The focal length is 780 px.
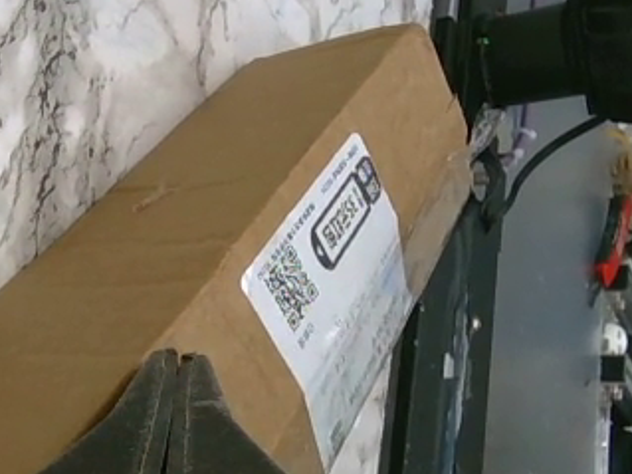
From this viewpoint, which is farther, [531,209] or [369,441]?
[531,209]

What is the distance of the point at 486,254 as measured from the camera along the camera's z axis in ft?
1.876

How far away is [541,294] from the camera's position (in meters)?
0.706

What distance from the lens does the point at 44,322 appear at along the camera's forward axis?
17.5 cm

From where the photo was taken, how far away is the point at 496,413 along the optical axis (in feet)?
1.891

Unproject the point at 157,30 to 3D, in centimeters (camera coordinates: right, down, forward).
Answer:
(-5.6, -7.2, 26.9)

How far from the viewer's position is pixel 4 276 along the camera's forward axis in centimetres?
20.4

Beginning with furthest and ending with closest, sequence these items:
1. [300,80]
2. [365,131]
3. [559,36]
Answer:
[559,36]
[300,80]
[365,131]

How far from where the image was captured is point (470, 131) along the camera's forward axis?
536mm

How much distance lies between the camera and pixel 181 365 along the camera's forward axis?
0.441 feet

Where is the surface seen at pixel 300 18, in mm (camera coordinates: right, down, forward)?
(-8, -99, 361)

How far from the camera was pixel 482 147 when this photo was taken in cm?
55.0

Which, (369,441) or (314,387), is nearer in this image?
(314,387)

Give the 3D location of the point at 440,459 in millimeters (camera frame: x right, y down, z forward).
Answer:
(75, 136, 481)

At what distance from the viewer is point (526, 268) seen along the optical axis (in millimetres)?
665

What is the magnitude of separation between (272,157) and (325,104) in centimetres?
3.1

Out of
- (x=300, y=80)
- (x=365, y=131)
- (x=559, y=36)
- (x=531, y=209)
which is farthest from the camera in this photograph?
(x=531, y=209)

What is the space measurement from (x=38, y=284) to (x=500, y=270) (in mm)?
459

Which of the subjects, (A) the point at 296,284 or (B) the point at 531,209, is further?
(B) the point at 531,209

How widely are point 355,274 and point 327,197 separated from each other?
0.92 inches

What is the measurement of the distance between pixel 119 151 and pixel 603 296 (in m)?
0.796

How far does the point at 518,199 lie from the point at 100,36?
0.473 m

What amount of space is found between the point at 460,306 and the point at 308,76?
0.294m
